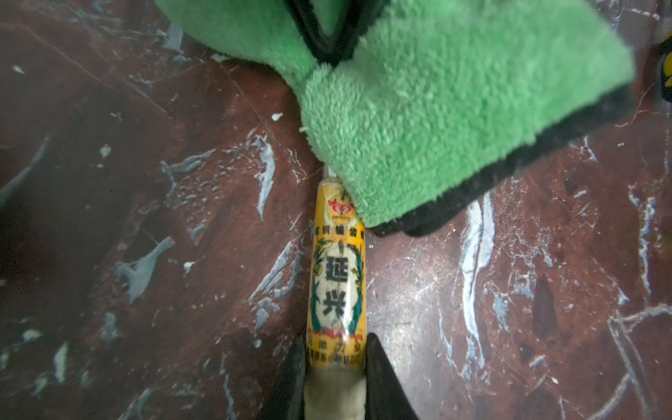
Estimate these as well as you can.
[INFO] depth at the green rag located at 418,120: 6.0cm
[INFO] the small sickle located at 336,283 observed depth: 8.4cm
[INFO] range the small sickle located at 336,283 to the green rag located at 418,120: 5.6cm
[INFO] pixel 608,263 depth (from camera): 13.3cm
